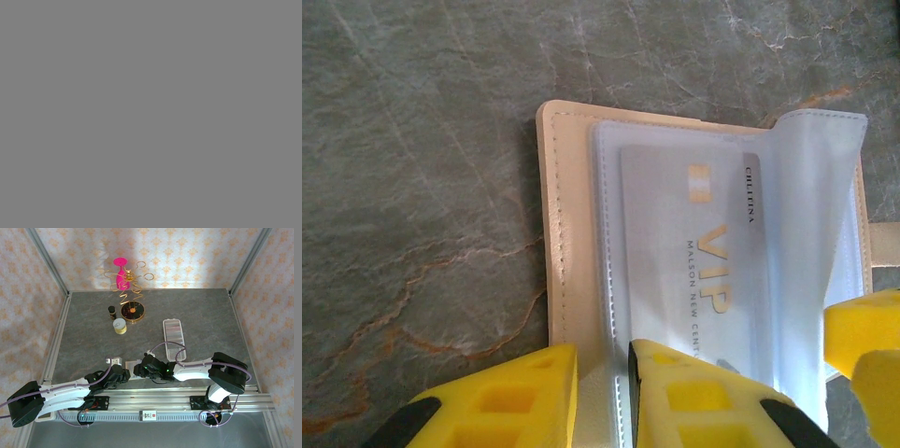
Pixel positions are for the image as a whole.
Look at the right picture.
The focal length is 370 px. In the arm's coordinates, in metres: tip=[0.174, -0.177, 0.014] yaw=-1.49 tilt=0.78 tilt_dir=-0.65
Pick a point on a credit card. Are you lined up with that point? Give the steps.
Credit card: at (694, 242)
Where the gripper would land if lowered straight down: (600, 360)
Offset right in the image ≈ 0.030 m
Offset up in the image ≈ 0.030 m
Image right, in the arm's axes = (cos(yaw), sin(yaw)) = (cos(-1.49), sin(-1.49)) = (0.081, -0.997)
Image up, in the arm's axes = (-sin(yaw), cos(yaw)) = (0.997, 0.081)
Move = offset right × image right + offset up × image up = 0.030 × (0.081, -0.997) + 0.030 × (0.997, 0.081) = (0.032, -0.027) m
Goal = tip + move = (0.174, -0.177) + (0.032, -0.027) = (0.206, -0.204) m
Length of the move = √(0.032² + (-0.027)²) = 0.042 m
Lined up (within 0.02 m)? 0.042 ≥ 0.02, so no
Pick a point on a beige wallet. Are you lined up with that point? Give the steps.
Beige wallet: at (568, 235)
Where the gripper would land if lowered straight down: (600, 360)
Offset right in the image ≈ -0.008 m
Offset up in the image ≈ 0.032 m
Image right, in the arm's axes = (cos(yaw), sin(yaw)) = (cos(-1.49), sin(-1.49)) = (0.081, -0.997)
Image up, in the arm's axes = (-sin(yaw), cos(yaw)) = (0.997, 0.081)
Move = offset right × image right + offset up × image up = -0.008 × (0.081, -0.997) + 0.032 × (0.997, 0.081) = (0.031, 0.011) m
Goal = tip + move = (0.174, -0.177) + (0.031, 0.011) = (0.205, -0.166) m
Length of the move = √(0.031² + 0.011²) = 0.033 m
Lined up (within 0.02 m)? 0.033 ≥ 0.02, so no
